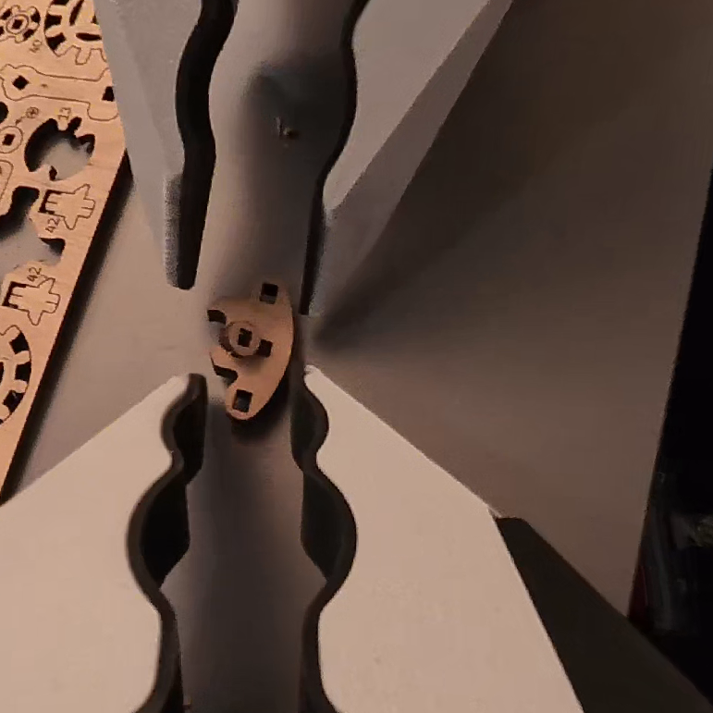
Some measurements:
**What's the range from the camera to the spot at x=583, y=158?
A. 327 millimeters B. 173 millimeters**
B

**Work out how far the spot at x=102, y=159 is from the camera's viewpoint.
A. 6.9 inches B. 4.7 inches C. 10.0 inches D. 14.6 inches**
A

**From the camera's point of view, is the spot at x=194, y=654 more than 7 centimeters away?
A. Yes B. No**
A

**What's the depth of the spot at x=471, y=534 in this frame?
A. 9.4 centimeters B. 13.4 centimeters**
A

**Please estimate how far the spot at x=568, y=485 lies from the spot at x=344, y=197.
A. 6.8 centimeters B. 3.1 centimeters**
A

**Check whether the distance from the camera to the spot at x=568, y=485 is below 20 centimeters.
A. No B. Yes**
B

